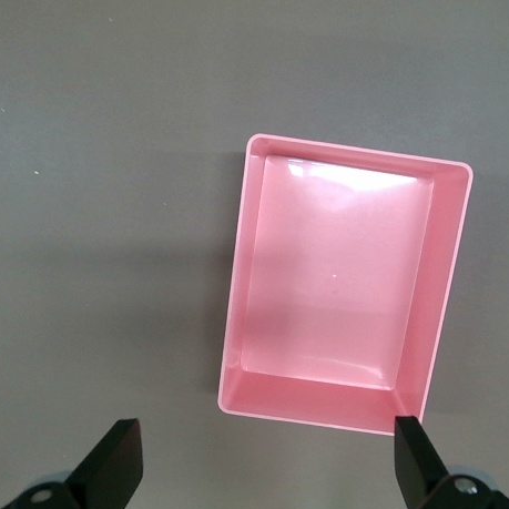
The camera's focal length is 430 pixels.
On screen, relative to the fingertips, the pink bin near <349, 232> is higher.
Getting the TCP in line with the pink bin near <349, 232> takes 84 mm right and 59 mm up.
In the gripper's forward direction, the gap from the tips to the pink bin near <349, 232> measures 404 mm.
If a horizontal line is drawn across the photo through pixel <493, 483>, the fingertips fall above it.
